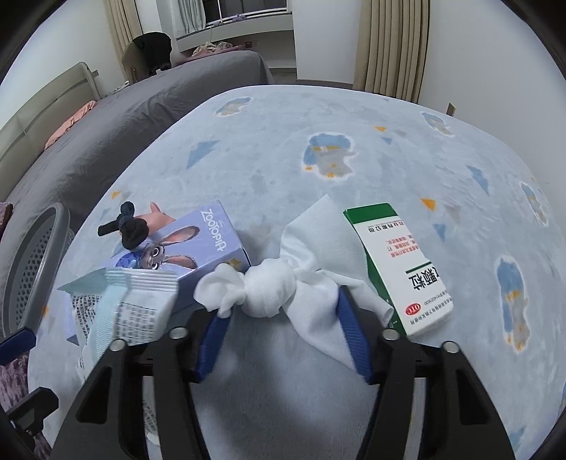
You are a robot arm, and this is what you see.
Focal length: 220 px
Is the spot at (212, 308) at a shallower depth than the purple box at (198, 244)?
yes

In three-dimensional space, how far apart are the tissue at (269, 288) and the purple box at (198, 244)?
About 47 mm.

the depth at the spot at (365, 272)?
The depth is 109 mm.

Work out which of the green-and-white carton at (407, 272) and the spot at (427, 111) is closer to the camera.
I'd say the green-and-white carton at (407, 272).

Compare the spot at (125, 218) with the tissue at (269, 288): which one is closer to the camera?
Should be the tissue at (269, 288).

